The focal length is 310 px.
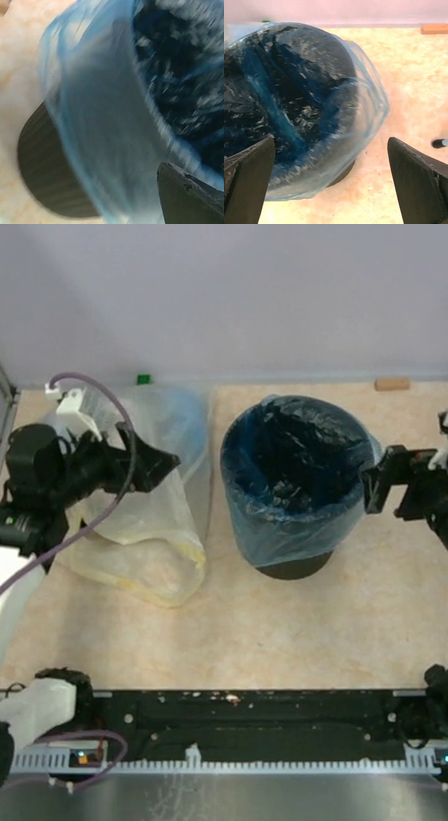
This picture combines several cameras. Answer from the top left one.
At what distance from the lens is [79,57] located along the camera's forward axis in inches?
11.13

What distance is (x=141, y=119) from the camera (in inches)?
9.00

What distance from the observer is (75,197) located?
35.6cm

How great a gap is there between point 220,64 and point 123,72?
0.182 m

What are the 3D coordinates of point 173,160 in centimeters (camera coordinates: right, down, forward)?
(4.2, 3.4, 22.5)

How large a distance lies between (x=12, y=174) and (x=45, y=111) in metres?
0.106

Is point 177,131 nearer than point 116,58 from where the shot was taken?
No

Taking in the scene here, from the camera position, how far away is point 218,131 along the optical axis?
0.397 m

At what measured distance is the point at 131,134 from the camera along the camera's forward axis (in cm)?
24.1

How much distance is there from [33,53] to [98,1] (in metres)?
0.252

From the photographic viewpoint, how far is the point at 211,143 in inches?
15.66

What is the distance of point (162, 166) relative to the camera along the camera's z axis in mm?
148

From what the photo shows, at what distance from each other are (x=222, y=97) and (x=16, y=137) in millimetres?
281

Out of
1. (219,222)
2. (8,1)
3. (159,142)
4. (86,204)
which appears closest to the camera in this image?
(219,222)

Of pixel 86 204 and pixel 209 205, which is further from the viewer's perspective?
pixel 86 204

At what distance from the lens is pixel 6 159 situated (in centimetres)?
42.3

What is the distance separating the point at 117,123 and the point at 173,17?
0.142 metres

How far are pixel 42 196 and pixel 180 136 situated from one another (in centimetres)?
19.9

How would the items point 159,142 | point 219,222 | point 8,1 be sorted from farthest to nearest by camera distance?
point 8,1 → point 159,142 → point 219,222

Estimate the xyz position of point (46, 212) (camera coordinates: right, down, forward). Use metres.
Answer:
(-0.094, 0.144, 0.431)

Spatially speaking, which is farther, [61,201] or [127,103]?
[61,201]

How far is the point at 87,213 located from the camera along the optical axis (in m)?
0.397

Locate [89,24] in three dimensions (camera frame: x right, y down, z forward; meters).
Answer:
(-0.023, -0.082, 0.301)
